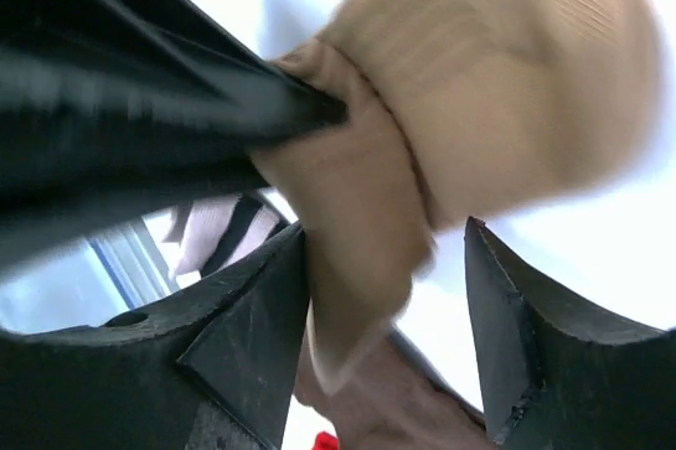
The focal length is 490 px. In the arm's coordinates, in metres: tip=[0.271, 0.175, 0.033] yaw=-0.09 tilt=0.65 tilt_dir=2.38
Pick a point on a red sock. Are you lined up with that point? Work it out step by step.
Red sock: pixel (326, 445)
Where the gripper would land, going straight down: (389, 231)
Gap right in the image ≈ -0.057 m
Gap up in the image ≈ -0.177 m
Image right, in the arm's axes = (cos(yaw), sin(yaw)) = (cos(-0.09), sin(-0.09)) = (0.996, -0.090)
Image up, in the arm's axes = (-sin(yaw), cos(yaw)) = (0.090, 0.996)
Move = gap right × image right + gap up × image up = -0.057 × (0.996, -0.090) + (-0.177) × (0.090, 0.996) = (-0.073, -0.171) m
New position = tip + move = (0.271, 0.175) + (-0.073, -0.171) = (0.198, 0.004) m
Distance to move = √((-0.073)² + (-0.171)²) = 0.186 m
Lined up (within 0.02 m)? 0.186 ≥ 0.02, so no
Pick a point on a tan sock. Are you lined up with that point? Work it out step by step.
Tan sock: pixel (491, 55)
Where the gripper would land, going straight down: (389, 231)
Gap right in the image ≈ 0.023 m
Gap up in the image ≈ 0.054 m
Image right, in the arm's axes = (cos(yaw), sin(yaw)) = (cos(-0.09), sin(-0.09)) = (0.996, -0.090)
Image up, in the arm's axes = (-sin(yaw), cos(yaw)) = (0.090, 0.996)
Move = gap right × image right + gap up × image up = 0.023 × (0.996, -0.090) + 0.054 × (0.090, 0.996) = (0.028, 0.052) m
New position = tip + move = (0.271, 0.175) + (0.028, 0.052) = (0.299, 0.227) m
Distance to move = √(0.028² + 0.052²) = 0.059 m
Lined up (within 0.02 m)? 0.059 ≥ 0.02, so no
